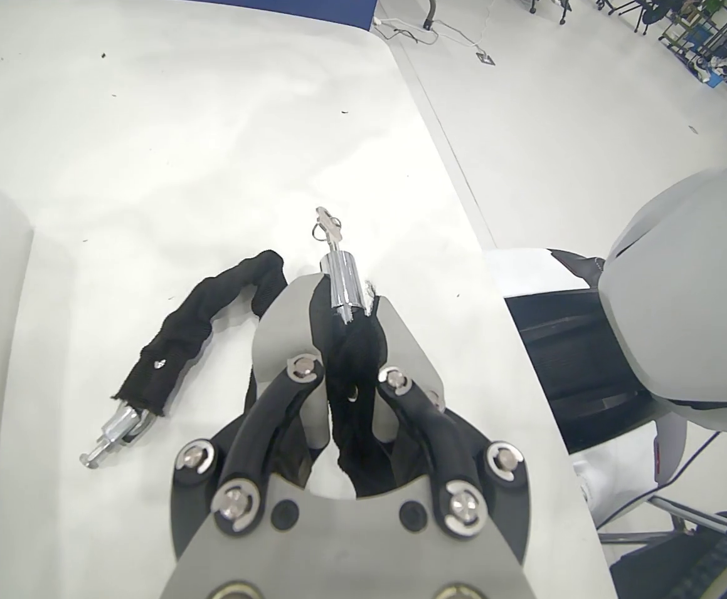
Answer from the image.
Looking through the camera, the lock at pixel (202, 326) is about 183 mm away.
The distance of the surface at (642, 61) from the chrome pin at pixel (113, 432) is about 5806 mm.
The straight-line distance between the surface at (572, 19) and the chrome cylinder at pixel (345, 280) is 5285 mm.
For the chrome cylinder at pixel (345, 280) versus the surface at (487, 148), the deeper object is the surface at (487, 148).
